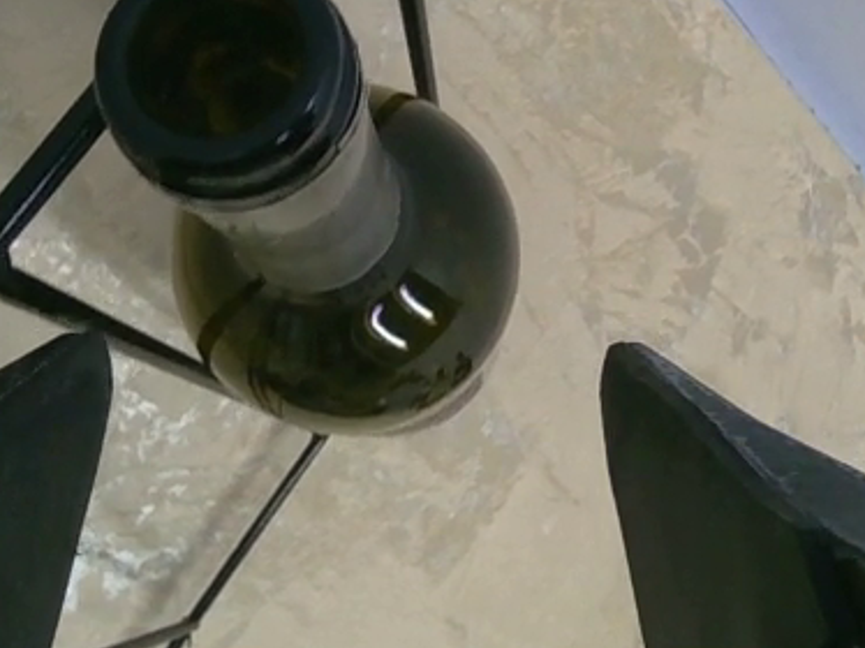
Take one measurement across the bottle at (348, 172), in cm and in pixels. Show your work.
Physical span ≈ 5.9 cm
Opposite edges: (177, 239), (461, 128)
Span in the image = √((461 − 177)² + (239 − 128)²) = 305 px
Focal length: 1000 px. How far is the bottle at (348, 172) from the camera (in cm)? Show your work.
Distance = focal length × physical span / span in the image = 1000 × 5.9 / 305 = 19.3 cm
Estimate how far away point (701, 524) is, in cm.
10.0
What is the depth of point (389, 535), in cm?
42.7
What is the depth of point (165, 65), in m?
0.103
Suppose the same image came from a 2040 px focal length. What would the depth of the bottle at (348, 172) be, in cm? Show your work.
Distance = focal length × physical span / span in the image = 2040 × 5.9 / 305 = 39.5 cm
